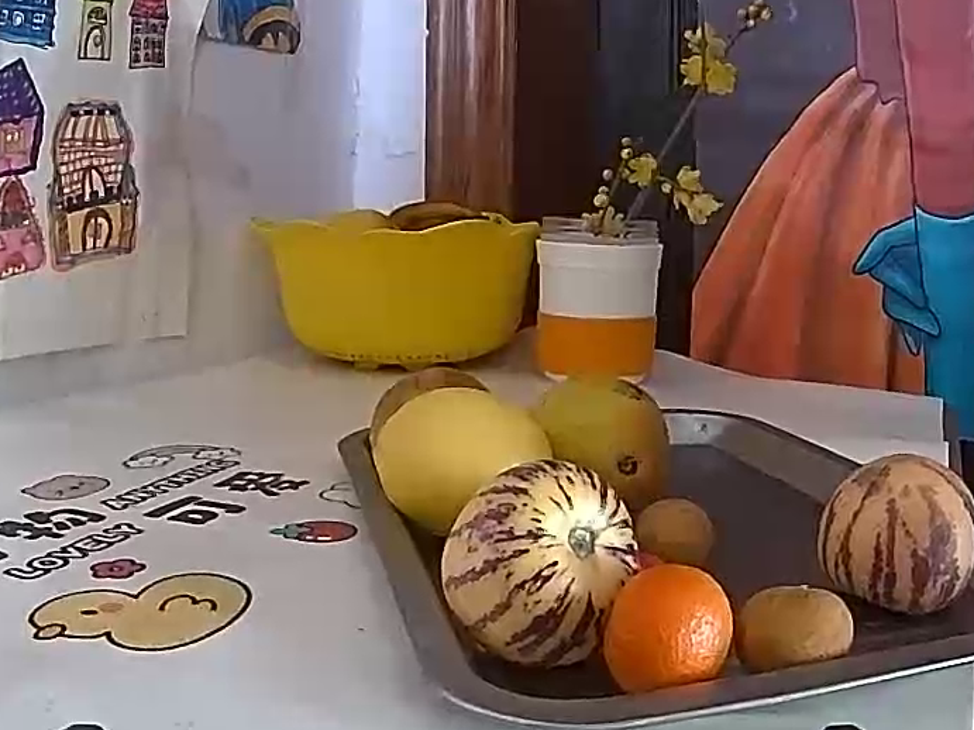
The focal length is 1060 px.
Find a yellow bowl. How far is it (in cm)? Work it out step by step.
Pixel: (368, 295)
Endpoints: (279, 289), (526, 289)
Size in pixels = 526 − 279 = 247 px
Real size ≈ 16.6 cm
Depth = focal length × real size ÷ size in pixels = 1060 × 16.6 ÷ 247 = 71.2 cm
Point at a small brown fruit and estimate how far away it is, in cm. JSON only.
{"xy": [791, 626], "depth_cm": 24.1}
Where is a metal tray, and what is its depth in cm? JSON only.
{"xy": [751, 472], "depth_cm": 45.1}
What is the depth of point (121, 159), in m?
0.605
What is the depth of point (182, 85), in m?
0.647
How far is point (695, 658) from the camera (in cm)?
23.5
